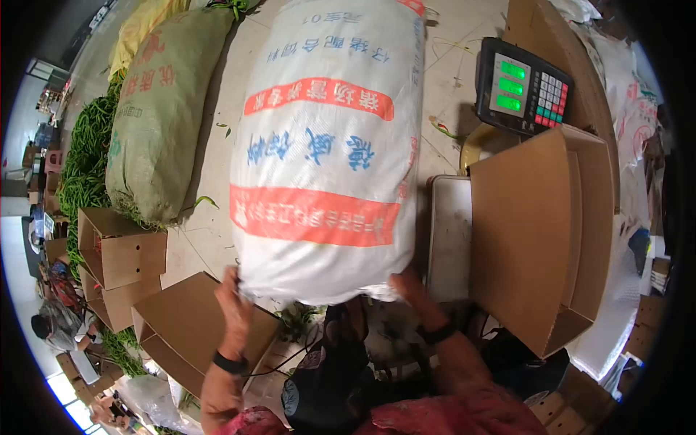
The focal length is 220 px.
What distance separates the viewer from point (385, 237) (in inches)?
15.44

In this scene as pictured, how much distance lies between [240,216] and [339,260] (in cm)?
20.3

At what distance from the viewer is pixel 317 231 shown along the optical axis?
32.8 cm

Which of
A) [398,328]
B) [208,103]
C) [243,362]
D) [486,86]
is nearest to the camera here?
[486,86]

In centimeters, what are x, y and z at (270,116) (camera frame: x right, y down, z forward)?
(-11.7, -14.9, 34.4)

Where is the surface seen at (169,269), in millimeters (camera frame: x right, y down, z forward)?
(-720, 273, 709)

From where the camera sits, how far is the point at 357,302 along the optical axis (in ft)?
1.861

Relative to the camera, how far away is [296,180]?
31.8cm

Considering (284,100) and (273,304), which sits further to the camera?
(273,304)

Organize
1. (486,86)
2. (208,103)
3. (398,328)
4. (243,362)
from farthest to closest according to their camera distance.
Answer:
(208,103) → (398,328) → (243,362) → (486,86)

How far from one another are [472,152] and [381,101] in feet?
1.158

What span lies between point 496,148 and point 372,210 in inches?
19.64

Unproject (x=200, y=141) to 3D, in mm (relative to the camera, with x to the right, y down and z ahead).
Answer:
(-496, -228, 661)

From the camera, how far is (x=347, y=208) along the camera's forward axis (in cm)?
34.0

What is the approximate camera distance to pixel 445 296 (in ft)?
1.635

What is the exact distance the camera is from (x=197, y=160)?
2.170 feet

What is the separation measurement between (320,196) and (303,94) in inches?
6.45

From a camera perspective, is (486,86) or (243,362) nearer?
(486,86)

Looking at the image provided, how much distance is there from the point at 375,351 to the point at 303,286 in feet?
1.548

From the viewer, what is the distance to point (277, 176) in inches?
12.76

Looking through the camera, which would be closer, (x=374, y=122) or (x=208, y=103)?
(x=374, y=122)

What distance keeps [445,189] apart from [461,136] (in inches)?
8.90

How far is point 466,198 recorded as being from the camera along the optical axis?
504mm
